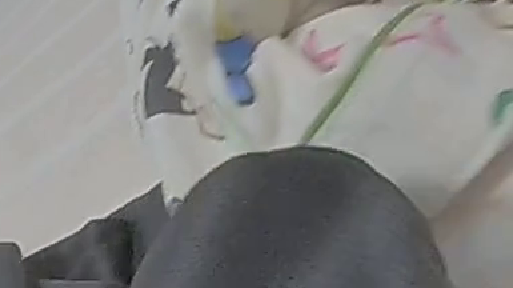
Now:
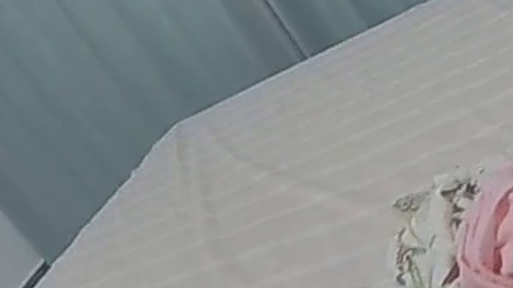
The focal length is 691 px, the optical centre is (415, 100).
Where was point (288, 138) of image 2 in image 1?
out of view
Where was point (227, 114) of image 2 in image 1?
out of view
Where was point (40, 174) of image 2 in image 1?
out of view
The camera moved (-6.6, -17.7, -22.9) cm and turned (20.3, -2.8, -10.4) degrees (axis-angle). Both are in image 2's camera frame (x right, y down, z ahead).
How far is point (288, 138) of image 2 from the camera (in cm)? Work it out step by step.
In image 1: out of view, so can't triangulate
Depth by eye: about 123.7 cm
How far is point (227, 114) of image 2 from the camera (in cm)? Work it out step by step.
In image 1: out of view, so can't triangulate
Depth by eye: about 165.3 cm
